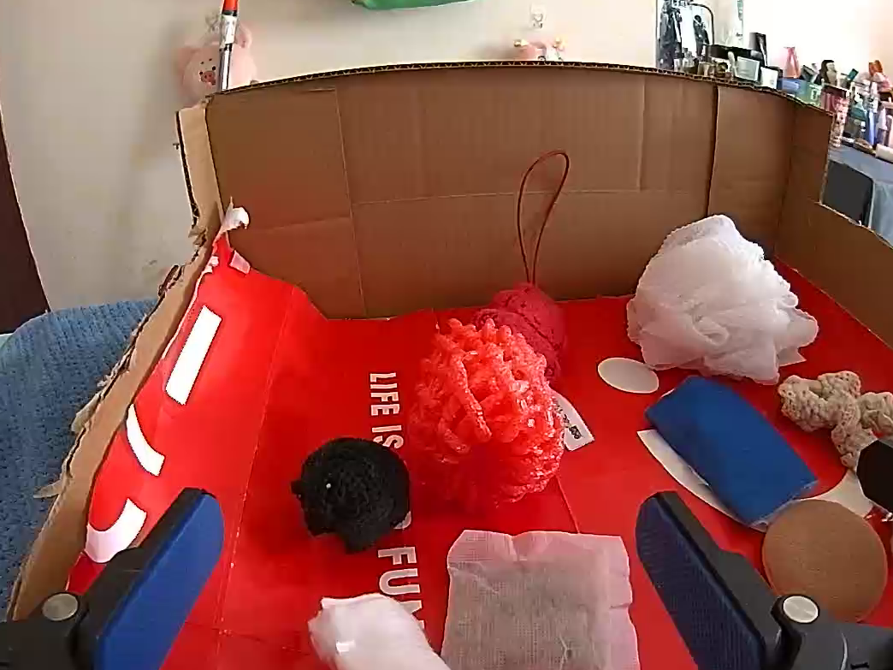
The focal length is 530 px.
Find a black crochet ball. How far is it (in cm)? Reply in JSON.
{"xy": [352, 492], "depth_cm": 15.1}
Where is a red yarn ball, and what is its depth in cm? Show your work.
Location: (529, 319)
Opposite edges: (500, 292), (563, 350)
Span in pixels = sqrt((563 - 500)**2 + (350 - 292)**2) = 86 px
Actual span ~ 4.0 cm
Distance = focal length * actual span / span in pixels = 530 * 4.0 / 86 = 24.7 cm
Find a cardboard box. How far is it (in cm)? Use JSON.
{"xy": [500, 178], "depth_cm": 26.6}
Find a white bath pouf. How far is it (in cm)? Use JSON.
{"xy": [718, 297], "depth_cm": 21.0}
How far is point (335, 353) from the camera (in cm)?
27.0
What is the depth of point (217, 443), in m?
0.18
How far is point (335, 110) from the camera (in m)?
0.24
